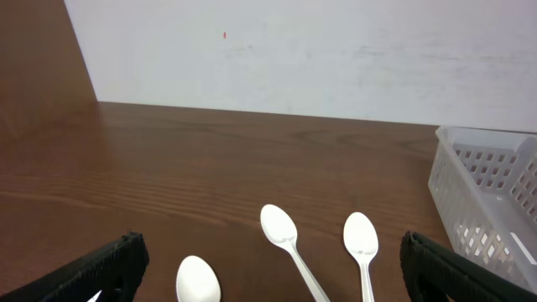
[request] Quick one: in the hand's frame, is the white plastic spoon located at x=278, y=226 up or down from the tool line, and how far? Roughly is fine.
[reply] down: 15 cm
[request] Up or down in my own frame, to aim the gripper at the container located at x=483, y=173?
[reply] down
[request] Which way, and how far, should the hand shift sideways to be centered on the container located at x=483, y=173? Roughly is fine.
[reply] right: 27 cm
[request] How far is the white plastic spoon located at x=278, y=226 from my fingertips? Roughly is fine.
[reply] ~23 cm
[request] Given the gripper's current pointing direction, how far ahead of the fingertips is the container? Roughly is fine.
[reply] ~23 cm
